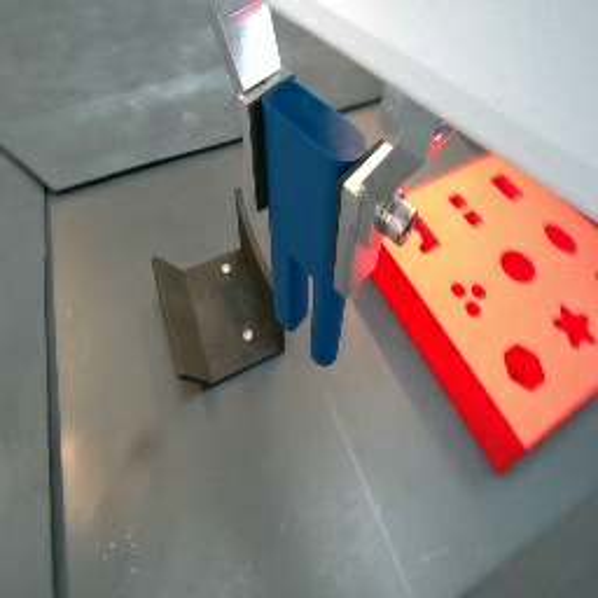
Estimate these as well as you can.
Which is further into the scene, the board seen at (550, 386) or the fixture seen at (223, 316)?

the fixture

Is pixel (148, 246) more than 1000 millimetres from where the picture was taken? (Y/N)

N

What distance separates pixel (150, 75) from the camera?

roughly 51.6 centimetres

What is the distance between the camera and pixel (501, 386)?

roughly 31.1 centimetres

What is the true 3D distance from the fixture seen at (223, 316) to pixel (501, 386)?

roughly 27.1 centimetres

